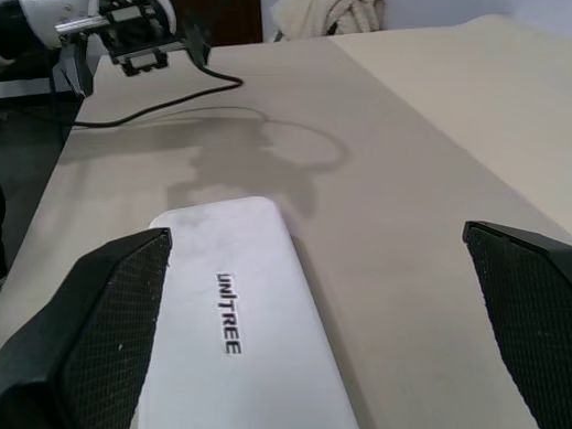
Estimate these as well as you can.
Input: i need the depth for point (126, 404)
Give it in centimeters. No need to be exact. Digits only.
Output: 7
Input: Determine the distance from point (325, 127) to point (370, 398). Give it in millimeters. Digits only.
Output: 292
